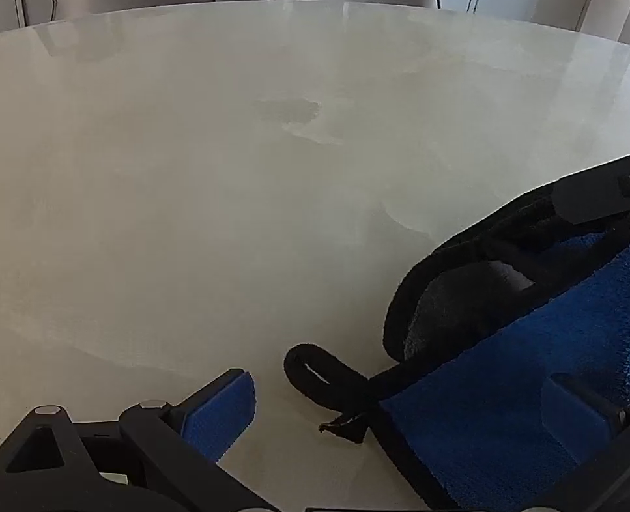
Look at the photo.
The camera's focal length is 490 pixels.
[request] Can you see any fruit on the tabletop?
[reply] No, there is none.
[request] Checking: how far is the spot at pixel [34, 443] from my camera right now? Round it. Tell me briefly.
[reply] Roughly 8 centimetres.
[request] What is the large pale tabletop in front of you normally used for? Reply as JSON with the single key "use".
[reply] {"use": "putting things on"}
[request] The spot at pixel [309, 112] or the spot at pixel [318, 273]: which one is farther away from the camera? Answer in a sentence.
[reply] The spot at pixel [309, 112], it's more distant.
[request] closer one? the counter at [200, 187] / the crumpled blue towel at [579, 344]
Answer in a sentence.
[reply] The crumpled blue towel is the nearer one.
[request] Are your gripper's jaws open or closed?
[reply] Open
